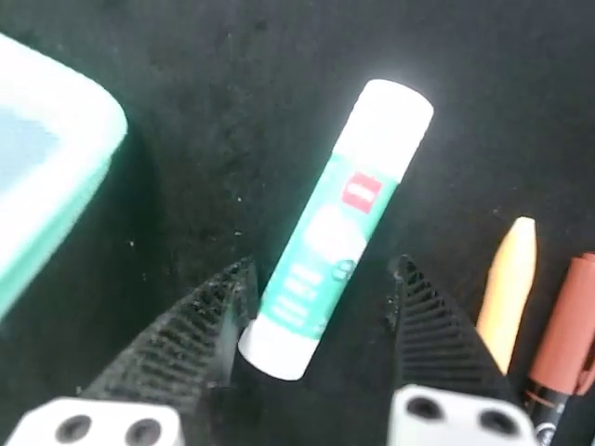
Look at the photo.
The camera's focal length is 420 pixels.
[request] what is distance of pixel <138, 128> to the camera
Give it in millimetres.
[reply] 124
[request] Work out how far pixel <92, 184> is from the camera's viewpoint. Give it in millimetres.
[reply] 110
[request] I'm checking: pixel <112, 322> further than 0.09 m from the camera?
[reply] Yes.
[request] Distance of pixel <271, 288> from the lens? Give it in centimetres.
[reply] 12.0
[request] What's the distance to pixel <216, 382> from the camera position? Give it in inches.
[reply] 3.7
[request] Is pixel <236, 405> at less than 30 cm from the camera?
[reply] Yes.
